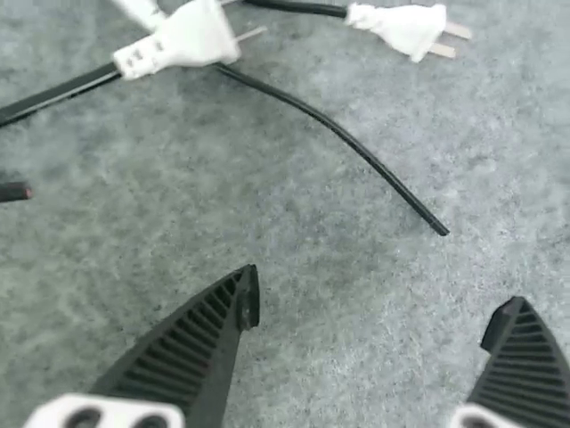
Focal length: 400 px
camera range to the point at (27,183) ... 0.130 m.
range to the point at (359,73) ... 0.180 m.
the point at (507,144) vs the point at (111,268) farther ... The point at (507,144).
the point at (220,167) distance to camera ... 0.152 m.
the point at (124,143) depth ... 0.142 m.
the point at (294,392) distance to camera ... 0.149 m.
